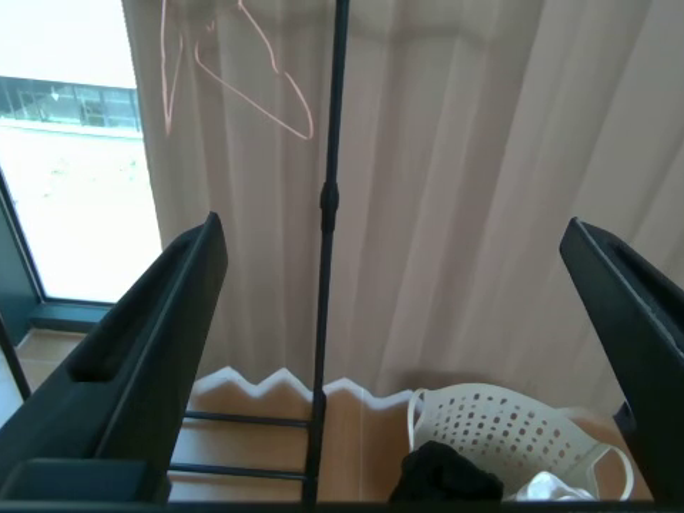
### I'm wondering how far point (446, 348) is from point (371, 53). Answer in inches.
My estimate is 33.9 inches.

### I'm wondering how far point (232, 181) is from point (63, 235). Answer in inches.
My estimate is 30.0 inches.

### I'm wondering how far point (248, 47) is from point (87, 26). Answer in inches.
My estimate is 18.9 inches.

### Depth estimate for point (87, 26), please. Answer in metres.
Maybe 1.108 metres.

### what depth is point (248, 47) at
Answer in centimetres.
It's about 91.4 centimetres away.

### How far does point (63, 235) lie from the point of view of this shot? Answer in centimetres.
Approximately 149.9 centimetres.

